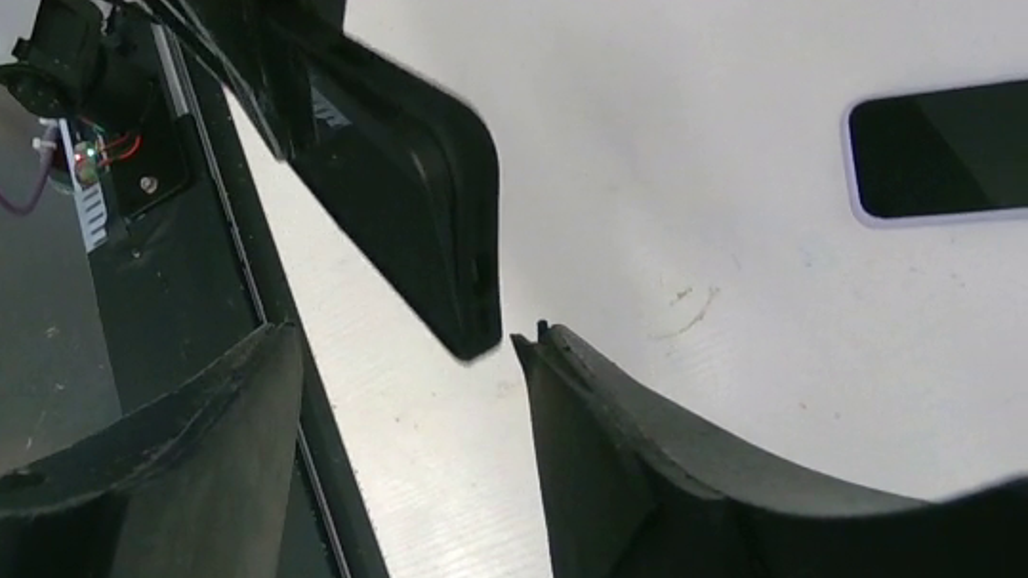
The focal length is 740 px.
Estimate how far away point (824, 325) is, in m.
0.40
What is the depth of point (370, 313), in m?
0.50
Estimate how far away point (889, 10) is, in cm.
42.4
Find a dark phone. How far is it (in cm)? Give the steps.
Position in the image: (941, 151)
Opposite edges: (936, 92), (948, 214)
Span in the image = sqrt((948 - 936)^2 + (214 - 92)^2) = 123 px
Physical span: about 6.7 cm
Depth = focal length * physical span / span in the image = 740 * 6.7 / 123 = 40.3 cm
